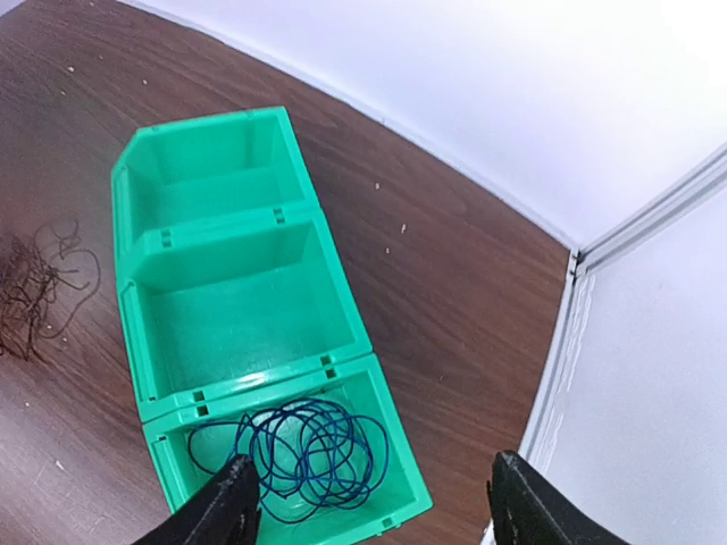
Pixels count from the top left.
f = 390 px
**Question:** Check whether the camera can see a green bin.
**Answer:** yep

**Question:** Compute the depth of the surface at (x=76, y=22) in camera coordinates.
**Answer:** about 0.422 meters

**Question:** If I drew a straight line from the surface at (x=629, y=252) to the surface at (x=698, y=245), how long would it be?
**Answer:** about 0.119 meters

